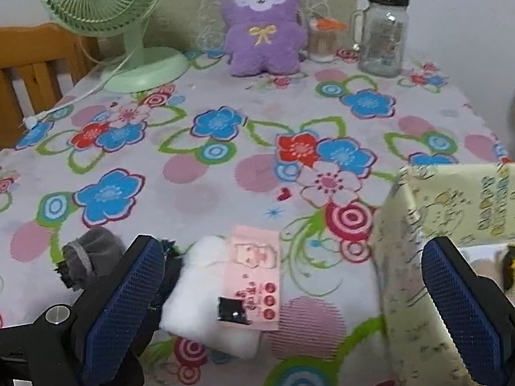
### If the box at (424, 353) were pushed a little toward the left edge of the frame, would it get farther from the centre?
no

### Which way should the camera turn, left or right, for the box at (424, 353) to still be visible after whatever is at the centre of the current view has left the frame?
right

